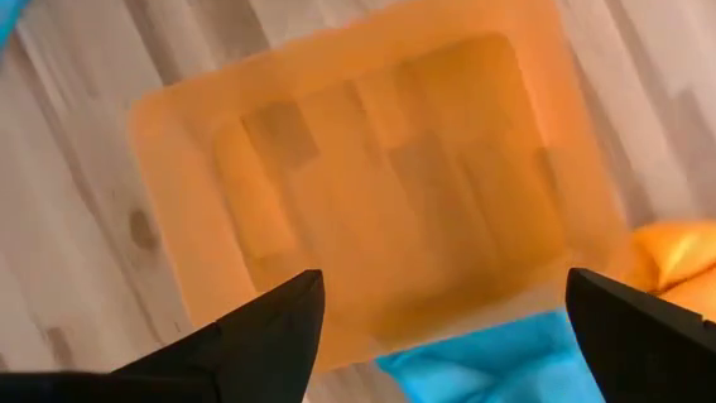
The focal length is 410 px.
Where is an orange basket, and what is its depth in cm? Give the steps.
Pixel: (376, 157)
Endpoints: (167, 249), (586, 118)
Apparent span = sqrt((586 - 167)^2 + (249 - 118)^2) = 439 px
Actual span ≈ 32.3 cm
Depth = focal length * actual span / apparent span = 410 * 32.3 / 439 = 30.2 cm
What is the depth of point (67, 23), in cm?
31.0
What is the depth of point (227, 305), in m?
0.31
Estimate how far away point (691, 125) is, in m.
0.28
